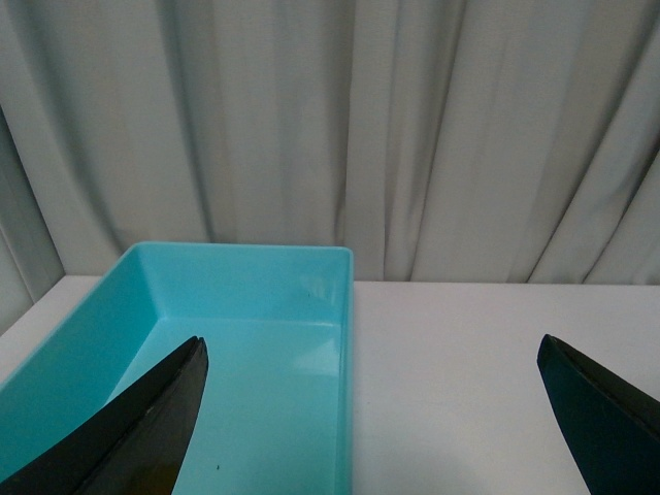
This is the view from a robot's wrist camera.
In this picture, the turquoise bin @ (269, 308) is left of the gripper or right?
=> Left.
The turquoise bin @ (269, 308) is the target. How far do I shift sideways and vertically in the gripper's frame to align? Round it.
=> The gripper should go 3 in left and 9 in down.
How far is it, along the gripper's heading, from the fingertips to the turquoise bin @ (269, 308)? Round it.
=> Close to 12 in.
